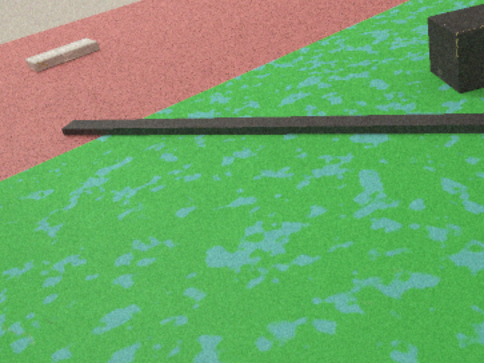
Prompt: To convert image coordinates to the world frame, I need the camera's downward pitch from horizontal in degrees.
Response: 30°.

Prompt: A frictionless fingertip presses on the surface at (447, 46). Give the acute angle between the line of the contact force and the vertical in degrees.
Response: 90°.

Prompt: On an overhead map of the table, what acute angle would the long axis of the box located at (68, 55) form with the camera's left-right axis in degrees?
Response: 35°.

